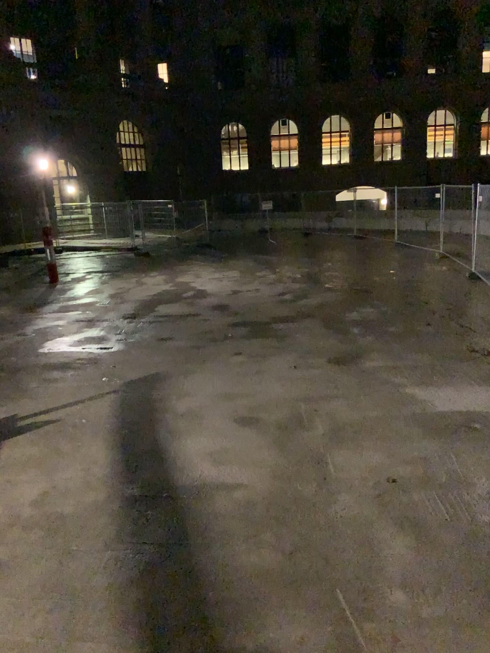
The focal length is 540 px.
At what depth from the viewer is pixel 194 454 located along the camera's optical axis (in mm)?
4301

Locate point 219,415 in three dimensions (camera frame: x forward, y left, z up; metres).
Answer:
(4.98, 0.22, -0.89)

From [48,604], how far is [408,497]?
2.27 m

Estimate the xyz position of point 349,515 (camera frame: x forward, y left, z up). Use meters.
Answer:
(3.45, -0.67, -1.25)

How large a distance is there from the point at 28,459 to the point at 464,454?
11.2 ft

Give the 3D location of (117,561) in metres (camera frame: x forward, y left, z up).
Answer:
(3.16, 0.74, -1.41)

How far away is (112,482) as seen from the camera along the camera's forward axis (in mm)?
3959

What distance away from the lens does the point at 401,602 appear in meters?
2.77

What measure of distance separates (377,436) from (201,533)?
5.79 ft

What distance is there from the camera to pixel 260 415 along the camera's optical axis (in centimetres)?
495

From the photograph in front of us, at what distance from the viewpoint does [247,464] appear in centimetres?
411

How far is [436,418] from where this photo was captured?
467 cm

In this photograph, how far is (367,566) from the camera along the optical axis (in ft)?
9.91

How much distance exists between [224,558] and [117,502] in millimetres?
962

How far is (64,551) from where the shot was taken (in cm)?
326

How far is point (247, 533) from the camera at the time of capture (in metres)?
3.33
